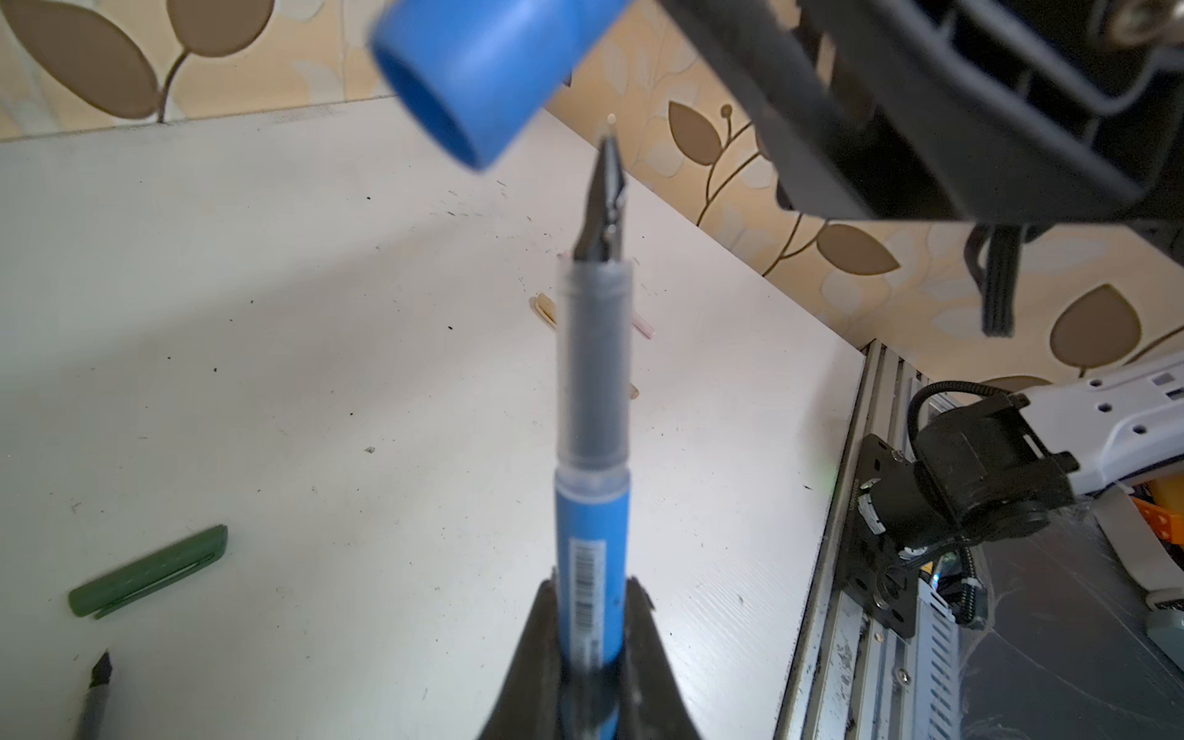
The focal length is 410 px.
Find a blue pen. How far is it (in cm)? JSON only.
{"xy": [602, 358], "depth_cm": 5.3}
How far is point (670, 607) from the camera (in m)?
0.295
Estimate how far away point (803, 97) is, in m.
0.068
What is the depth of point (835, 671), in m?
0.307
